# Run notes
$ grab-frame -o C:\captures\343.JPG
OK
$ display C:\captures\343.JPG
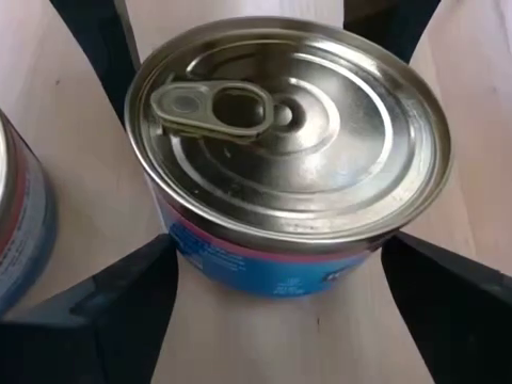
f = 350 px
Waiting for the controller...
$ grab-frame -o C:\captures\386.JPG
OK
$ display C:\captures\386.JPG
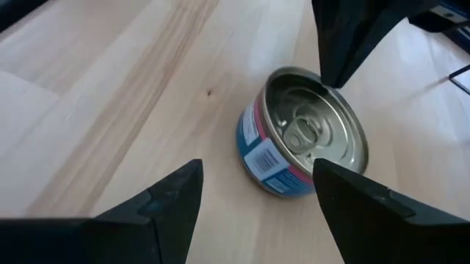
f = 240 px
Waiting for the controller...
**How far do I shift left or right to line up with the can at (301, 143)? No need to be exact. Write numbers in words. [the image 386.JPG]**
three centimetres to the right

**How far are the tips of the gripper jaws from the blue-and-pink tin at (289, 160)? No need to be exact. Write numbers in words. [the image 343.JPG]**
three centimetres

